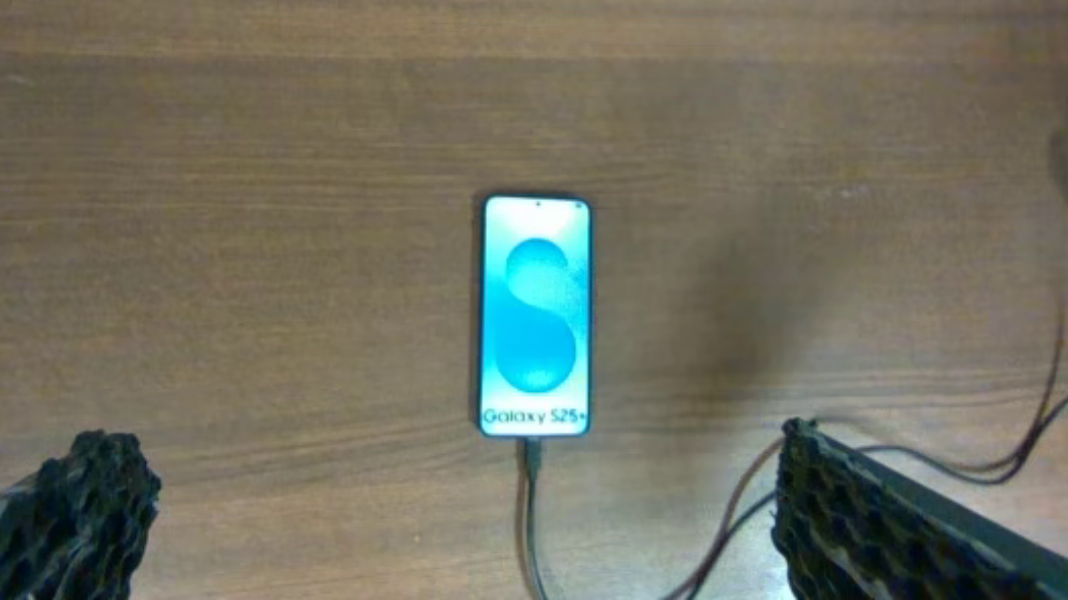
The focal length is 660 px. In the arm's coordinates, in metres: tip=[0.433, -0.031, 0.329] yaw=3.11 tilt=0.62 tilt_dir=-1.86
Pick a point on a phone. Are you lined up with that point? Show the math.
Phone: pixel (534, 342)
Where the gripper would land if lowered vertically: (371, 357)
Gap right in the picture ≈ 0.106 m
Gap up in the picture ≈ 0.010 m
Picture right, in the arm's axes = (cos(yaw), sin(yaw)) = (cos(3.11), sin(3.11)) = (-1.000, 0.032)
Picture up, in the arm's axes = (-sin(yaw), cos(yaw)) = (-0.032, -1.000)
Move = gap right * picture right + gap up * picture up = 0.106 * (-1.000, 0.032) + 0.010 * (-0.032, -1.000) = (-0.106, -0.007) m
Target = tip + move = (0.433, -0.031) + (-0.106, -0.007) = (0.327, -0.038) m
Length of the move = sqrt((-0.106)^2 + (-0.007)^2) = 0.106 m
Lined up (within 0.02 m)? 0.106 >= 0.02, so no
